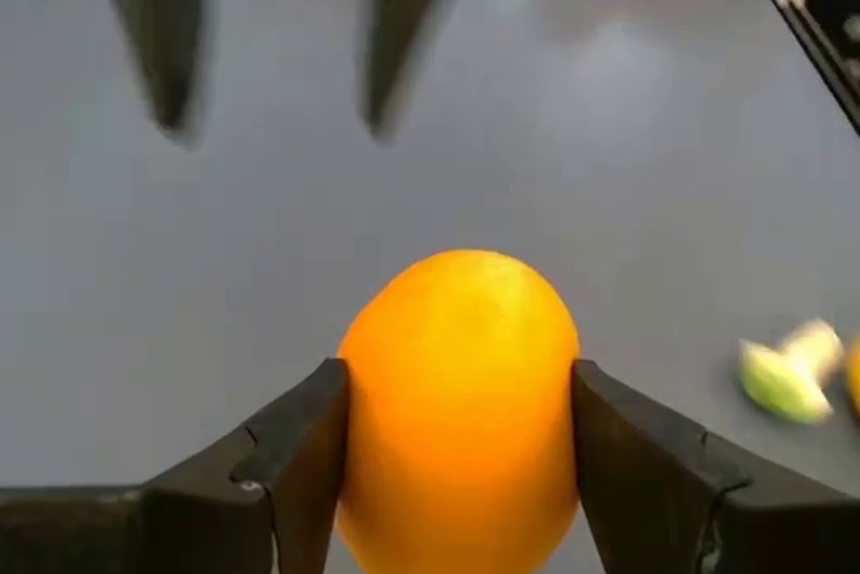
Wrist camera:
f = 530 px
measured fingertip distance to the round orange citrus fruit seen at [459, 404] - 2.4 centimeters
